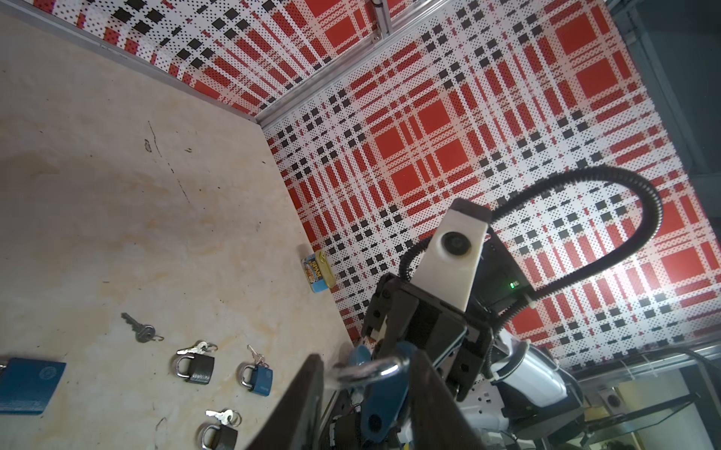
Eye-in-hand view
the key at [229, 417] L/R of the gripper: left
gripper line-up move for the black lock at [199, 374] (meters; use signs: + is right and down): -0.216, +0.228
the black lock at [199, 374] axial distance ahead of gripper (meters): 0.156
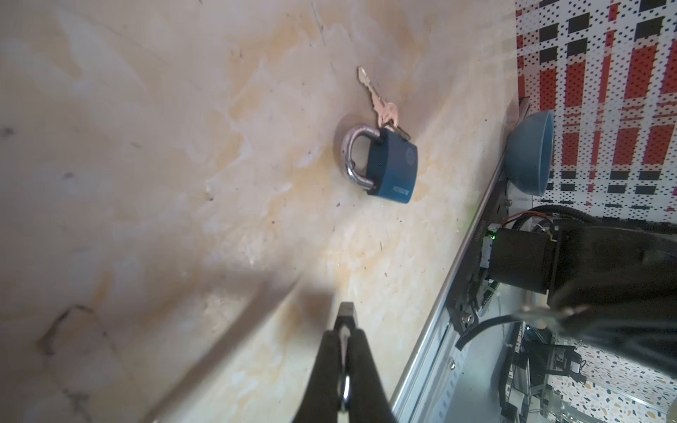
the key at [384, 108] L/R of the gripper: right
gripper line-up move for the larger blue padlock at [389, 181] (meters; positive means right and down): +0.028, -0.039
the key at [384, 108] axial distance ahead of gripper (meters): 0.098
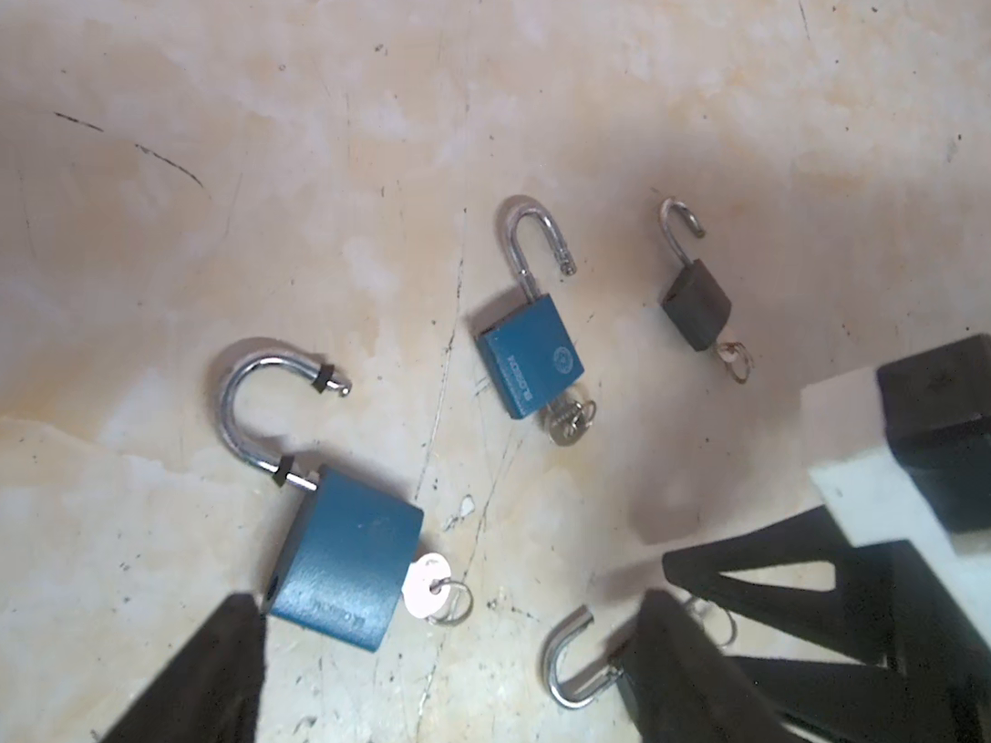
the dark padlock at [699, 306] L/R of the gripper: right
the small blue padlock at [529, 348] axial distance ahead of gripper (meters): 0.143
